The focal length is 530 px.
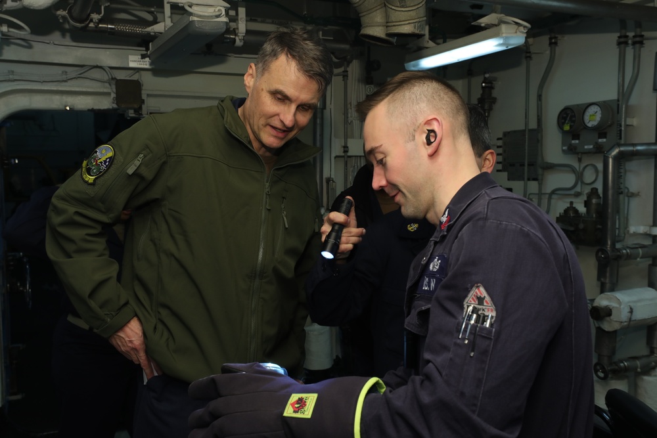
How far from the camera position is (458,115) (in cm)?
141

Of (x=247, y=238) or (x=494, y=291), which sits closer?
(x=494, y=291)

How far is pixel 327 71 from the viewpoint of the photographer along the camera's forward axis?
211 cm

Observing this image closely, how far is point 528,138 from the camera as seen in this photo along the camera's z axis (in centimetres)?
418

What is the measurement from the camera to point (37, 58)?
338 cm

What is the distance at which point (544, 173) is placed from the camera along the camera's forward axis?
4.14 metres

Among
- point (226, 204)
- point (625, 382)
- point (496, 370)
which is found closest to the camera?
point (496, 370)

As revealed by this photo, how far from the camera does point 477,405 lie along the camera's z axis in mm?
920

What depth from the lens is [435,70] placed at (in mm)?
4863

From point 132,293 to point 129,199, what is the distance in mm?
373

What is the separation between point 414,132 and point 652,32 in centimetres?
293

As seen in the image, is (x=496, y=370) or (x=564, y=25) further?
(x=564, y=25)

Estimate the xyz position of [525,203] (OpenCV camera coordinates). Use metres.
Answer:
(0.40, -0.03, 1.08)

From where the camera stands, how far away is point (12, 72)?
3.33 metres

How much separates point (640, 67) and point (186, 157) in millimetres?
3053

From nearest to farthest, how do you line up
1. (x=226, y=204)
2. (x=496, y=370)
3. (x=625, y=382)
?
1. (x=496, y=370)
2. (x=226, y=204)
3. (x=625, y=382)

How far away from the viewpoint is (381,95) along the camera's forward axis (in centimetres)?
152

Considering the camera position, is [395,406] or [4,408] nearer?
[395,406]

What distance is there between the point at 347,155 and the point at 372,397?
11.4ft

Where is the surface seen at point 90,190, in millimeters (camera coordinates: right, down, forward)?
(-869, -103, 1927)

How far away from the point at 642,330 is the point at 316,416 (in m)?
3.47

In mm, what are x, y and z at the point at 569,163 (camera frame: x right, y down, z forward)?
(1810, -419, 3949)

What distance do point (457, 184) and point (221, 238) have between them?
41.5 inches
